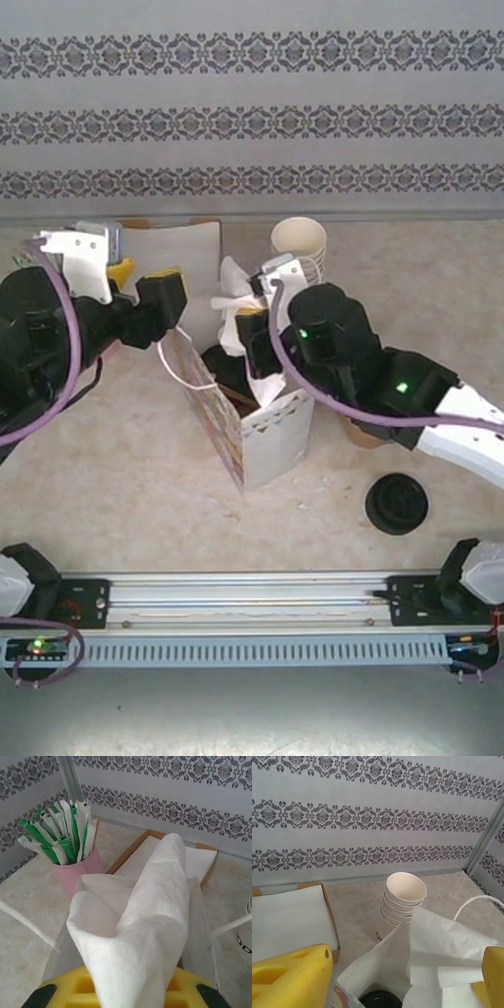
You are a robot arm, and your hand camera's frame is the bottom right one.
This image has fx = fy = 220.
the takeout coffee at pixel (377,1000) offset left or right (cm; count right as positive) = -4.6
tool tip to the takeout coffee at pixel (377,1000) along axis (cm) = 15.0
